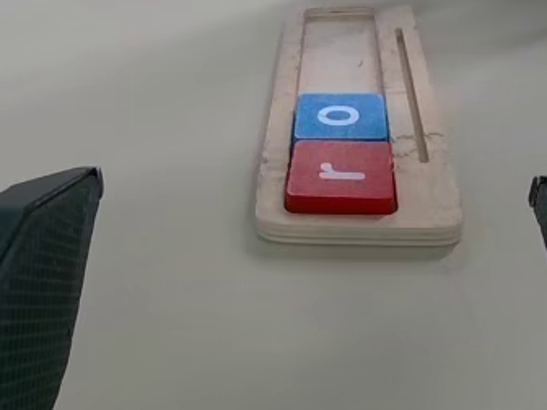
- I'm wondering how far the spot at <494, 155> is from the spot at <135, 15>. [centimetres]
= 20.3
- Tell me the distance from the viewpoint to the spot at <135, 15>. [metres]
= 0.329
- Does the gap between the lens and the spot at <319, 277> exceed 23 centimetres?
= no
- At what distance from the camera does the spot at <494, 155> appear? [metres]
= 0.215
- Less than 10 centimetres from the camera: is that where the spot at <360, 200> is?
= no
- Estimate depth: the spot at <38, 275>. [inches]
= 3.0
